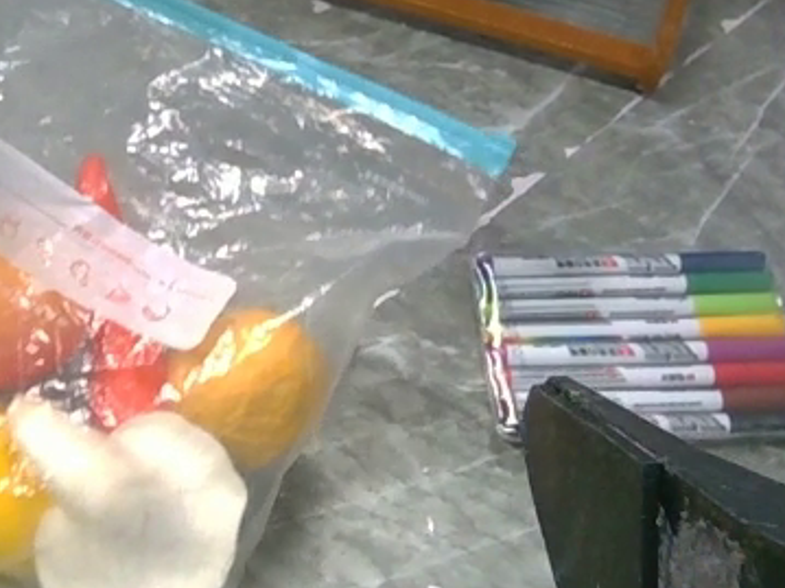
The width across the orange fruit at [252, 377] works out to 5.7 cm.
